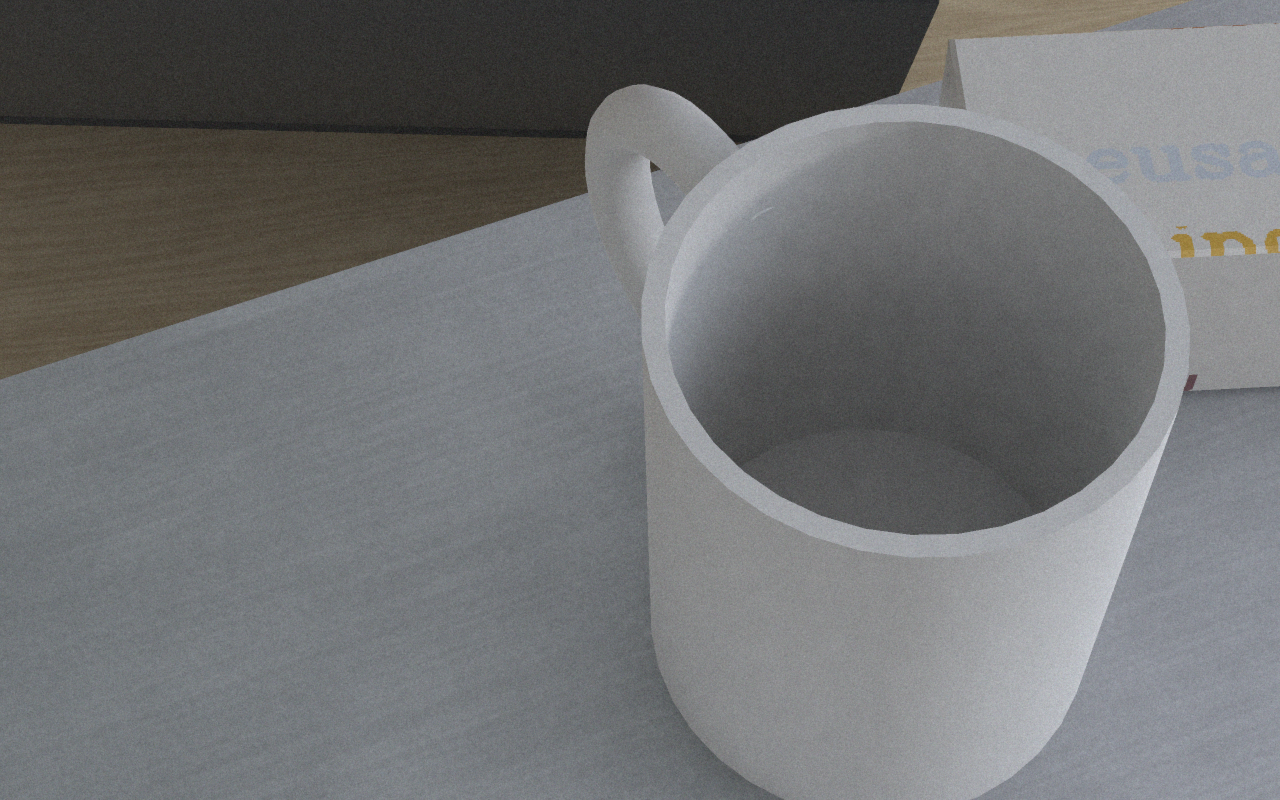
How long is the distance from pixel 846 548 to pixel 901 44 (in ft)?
1.022

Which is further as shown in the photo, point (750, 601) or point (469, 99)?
point (469, 99)

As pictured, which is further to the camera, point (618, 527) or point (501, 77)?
point (501, 77)

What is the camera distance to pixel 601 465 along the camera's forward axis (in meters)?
0.359

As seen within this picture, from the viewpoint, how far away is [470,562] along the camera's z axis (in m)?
0.350

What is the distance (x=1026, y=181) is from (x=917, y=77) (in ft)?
1.430

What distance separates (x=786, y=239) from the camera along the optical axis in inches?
12.09

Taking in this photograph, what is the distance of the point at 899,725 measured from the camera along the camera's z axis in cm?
29.7

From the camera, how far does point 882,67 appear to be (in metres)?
0.579

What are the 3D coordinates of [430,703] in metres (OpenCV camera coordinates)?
(-0.032, 0.047, 0.337)

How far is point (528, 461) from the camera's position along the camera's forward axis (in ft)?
1.180

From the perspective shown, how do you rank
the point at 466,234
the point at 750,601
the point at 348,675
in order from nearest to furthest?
the point at 750,601 → the point at 348,675 → the point at 466,234

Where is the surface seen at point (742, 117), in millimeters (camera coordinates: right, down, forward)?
(31, -86, 666)

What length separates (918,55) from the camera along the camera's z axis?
2.379 ft

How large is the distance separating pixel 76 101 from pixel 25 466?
0.339m

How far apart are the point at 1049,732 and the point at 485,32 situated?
28.1 centimetres

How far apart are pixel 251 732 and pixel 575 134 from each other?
396 millimetres

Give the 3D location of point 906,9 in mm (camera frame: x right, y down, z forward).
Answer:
(62, -90, 507)

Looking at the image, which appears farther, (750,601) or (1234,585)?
(1234,585)

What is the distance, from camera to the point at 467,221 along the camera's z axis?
693mm

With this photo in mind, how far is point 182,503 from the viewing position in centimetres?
35.7

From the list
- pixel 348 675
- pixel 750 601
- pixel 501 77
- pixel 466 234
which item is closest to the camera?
pixel 750 601

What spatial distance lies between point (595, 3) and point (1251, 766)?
0.838 feet
